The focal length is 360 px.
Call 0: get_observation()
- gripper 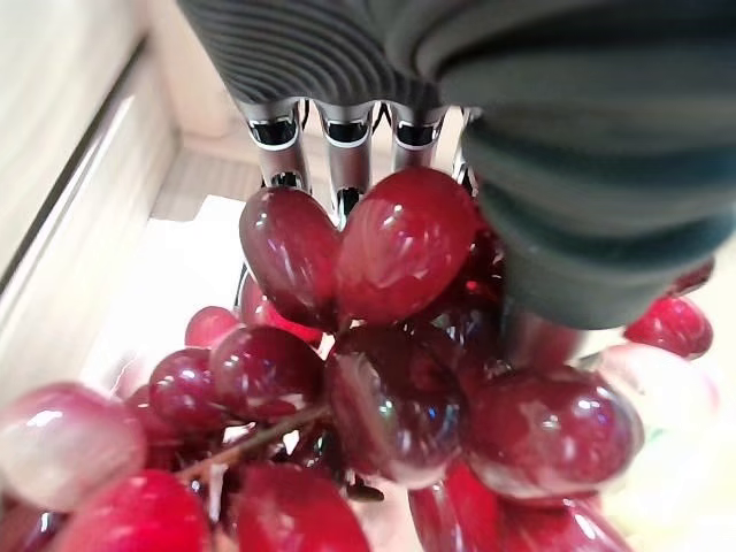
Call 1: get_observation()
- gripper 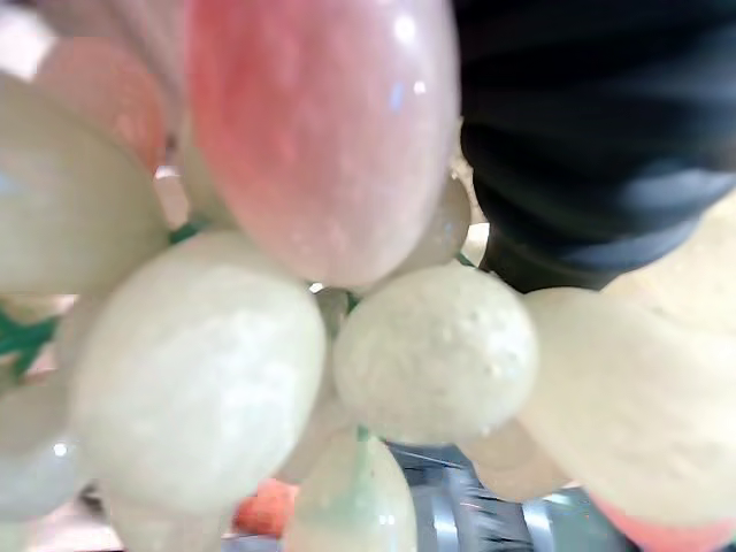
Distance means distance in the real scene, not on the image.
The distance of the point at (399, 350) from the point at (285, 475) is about 42 mm.
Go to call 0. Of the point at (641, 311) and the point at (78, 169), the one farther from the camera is the point at (78, 169).
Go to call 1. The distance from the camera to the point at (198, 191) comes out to 65 mm.
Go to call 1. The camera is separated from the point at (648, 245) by 61 mm.
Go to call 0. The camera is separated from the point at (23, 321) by 119 mm.
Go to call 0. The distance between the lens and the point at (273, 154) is 122 mm.
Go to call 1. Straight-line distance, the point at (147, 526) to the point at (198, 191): 62 mm.
